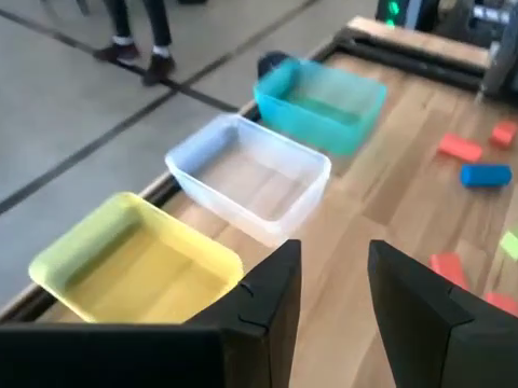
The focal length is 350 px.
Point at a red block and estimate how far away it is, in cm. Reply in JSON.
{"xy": [455, 146], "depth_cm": 52.8}
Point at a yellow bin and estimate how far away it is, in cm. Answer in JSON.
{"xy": [135, 269], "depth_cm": 40.9}
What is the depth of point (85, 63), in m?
2.275
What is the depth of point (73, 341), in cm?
3.5
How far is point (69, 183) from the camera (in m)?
1.603
